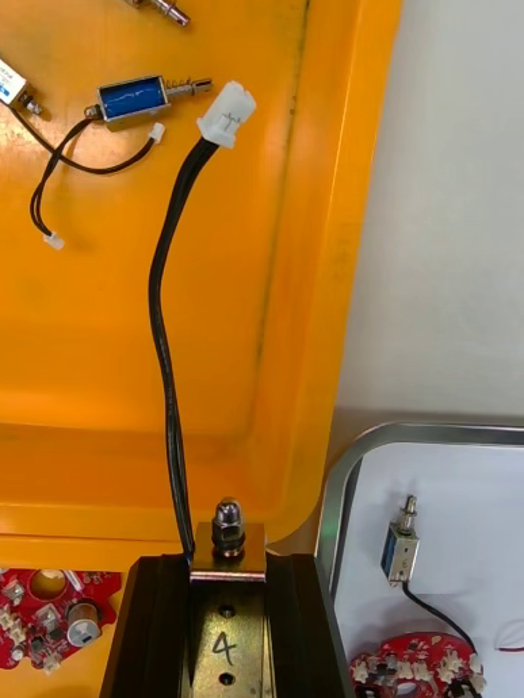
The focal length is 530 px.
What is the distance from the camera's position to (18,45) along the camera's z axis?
0.739ft

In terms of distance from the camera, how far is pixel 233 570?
3.80 inches

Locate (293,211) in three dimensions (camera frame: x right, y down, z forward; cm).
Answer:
(1.4, -6.4, 24.8)

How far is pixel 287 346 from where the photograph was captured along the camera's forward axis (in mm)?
240

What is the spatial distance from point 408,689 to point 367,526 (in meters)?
0.123

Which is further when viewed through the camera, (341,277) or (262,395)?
(262,395)

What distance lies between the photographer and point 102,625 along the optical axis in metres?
0.306

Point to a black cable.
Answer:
(167, 346)

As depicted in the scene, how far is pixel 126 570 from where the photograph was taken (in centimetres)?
23.2

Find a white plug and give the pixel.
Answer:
(229, 115)

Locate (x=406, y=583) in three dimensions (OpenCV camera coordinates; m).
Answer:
(0.088, 0.144, 0.338)

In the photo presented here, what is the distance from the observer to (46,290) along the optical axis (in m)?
0.256

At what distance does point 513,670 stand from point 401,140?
0.351 meters

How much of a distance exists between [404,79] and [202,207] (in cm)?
11.9

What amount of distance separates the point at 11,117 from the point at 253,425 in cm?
19.4

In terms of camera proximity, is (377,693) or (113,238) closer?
(113,238)

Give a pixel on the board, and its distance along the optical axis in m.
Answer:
(412,678), 0.345 m

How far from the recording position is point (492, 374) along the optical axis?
314mm

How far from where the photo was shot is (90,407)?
0.276m

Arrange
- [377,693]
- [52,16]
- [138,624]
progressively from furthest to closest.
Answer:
[377,693] → [52,16] → [138,624]
